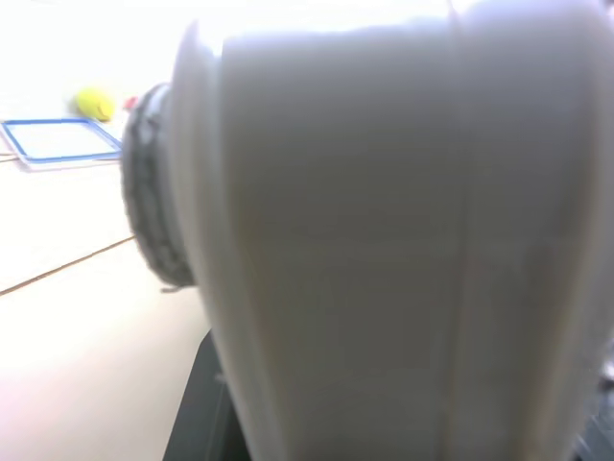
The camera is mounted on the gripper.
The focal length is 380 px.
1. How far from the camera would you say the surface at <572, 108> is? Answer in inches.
1.8 in
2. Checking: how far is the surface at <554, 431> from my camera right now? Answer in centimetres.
5.6 cm
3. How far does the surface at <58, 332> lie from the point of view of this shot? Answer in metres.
0.263 m
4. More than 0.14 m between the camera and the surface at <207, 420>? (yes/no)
no
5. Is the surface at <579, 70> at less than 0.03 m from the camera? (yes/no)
no
